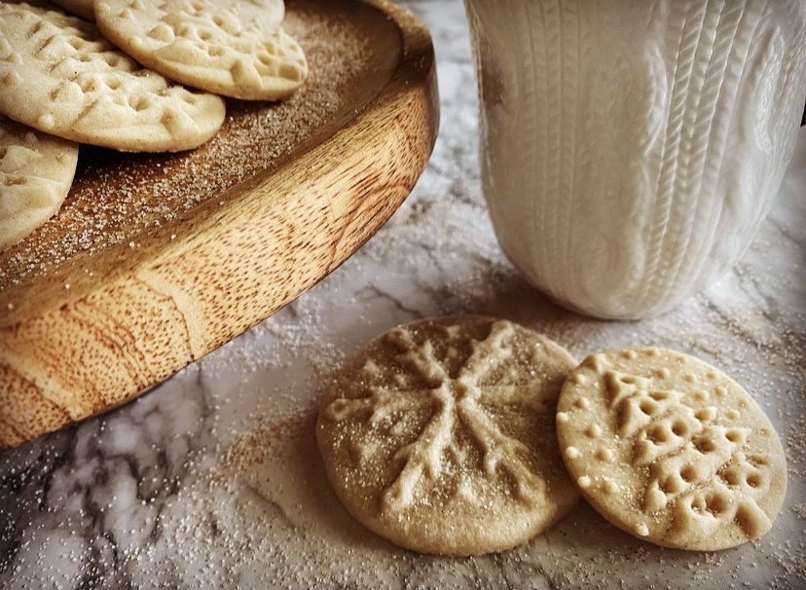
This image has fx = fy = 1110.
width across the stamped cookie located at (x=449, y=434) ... 6 centimeters
